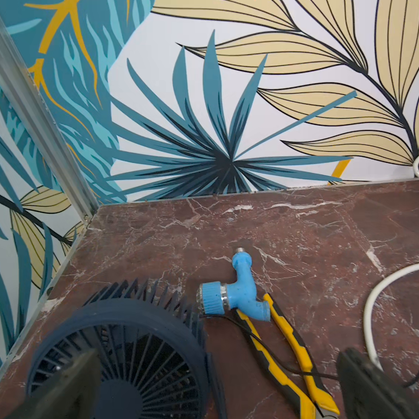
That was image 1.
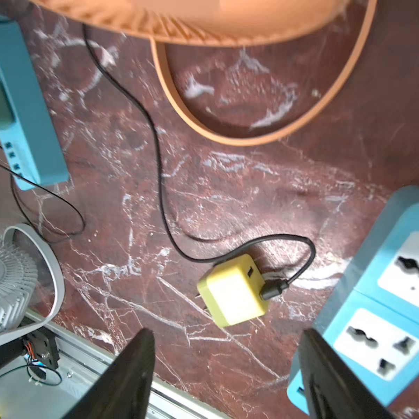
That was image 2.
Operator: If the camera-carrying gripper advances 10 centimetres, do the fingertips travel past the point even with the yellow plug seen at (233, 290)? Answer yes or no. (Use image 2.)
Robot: Yes
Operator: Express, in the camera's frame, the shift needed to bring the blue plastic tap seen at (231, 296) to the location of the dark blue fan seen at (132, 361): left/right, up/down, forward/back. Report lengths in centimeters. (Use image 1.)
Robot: Left 7.7 centimetres, down 0.6 centimetres, back 12.1 centimetres
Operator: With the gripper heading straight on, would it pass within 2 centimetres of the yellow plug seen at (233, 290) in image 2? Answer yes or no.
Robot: No
